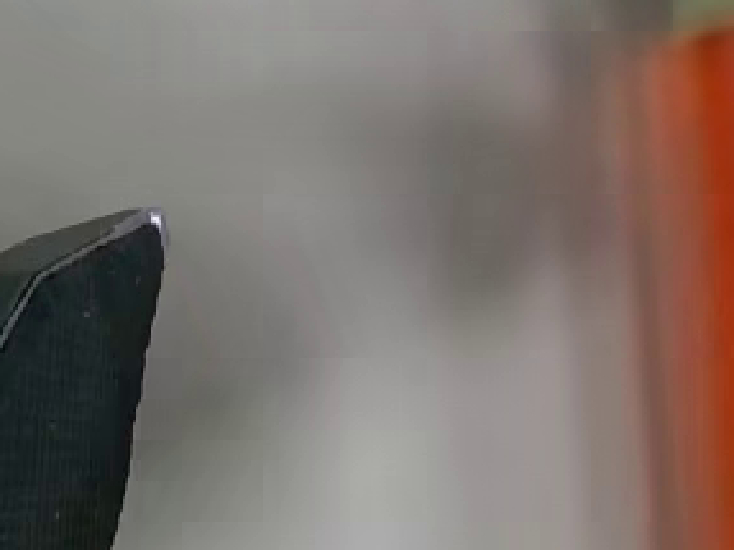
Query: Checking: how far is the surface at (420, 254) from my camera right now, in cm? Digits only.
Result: 12.8
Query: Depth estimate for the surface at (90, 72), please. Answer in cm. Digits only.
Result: 11.7
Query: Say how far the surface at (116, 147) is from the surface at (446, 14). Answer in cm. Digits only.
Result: 4.6
